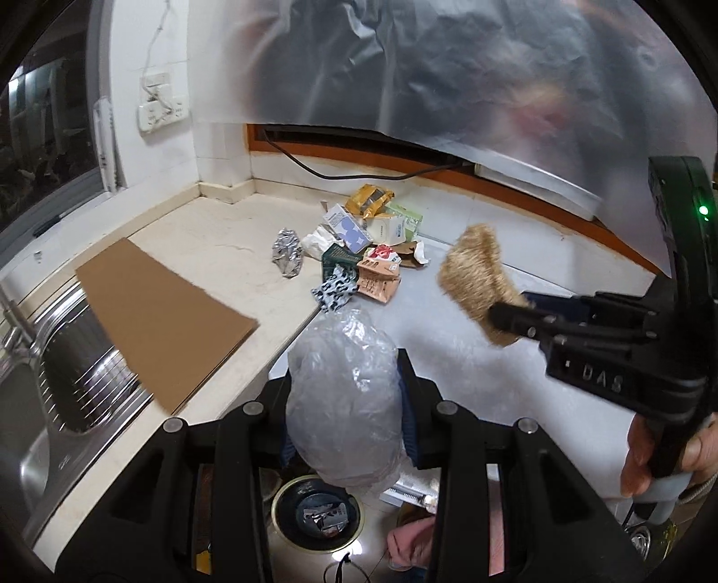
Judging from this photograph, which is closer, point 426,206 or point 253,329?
point 253,329

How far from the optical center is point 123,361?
10.05 inches

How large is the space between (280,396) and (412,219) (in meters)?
0.44

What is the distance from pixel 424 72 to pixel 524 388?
0.47 m

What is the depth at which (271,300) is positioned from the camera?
37.5 cm

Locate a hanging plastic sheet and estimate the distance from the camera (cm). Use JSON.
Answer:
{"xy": [449, 67], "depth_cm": 30.0}

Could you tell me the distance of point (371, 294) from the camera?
372mm

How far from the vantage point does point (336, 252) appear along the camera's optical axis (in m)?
0.38

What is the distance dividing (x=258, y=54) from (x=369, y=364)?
22.85 inches

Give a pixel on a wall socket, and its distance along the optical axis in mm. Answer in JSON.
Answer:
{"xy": [159, 108], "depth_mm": 446}

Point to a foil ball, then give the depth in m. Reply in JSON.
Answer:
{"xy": [287, 251], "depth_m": 0.398}

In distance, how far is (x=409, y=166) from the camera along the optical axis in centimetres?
46.4

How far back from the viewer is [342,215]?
0.43 m

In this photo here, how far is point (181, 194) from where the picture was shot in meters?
0.63

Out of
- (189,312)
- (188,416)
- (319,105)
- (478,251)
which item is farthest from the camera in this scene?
(319,105)

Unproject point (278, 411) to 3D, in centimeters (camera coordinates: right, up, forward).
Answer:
(-2.4, -4.2, 8.1)

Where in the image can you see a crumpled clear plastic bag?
(346, 404)

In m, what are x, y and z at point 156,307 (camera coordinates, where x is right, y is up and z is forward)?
(-0.293, -0.039, 0.337)

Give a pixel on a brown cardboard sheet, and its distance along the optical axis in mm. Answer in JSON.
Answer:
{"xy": [162, 310], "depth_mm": 334}

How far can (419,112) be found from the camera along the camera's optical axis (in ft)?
1.18

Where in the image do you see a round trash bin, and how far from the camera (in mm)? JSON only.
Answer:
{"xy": [317, 516], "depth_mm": 561}

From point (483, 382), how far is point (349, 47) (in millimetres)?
531

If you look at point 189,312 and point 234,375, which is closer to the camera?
point 234,375
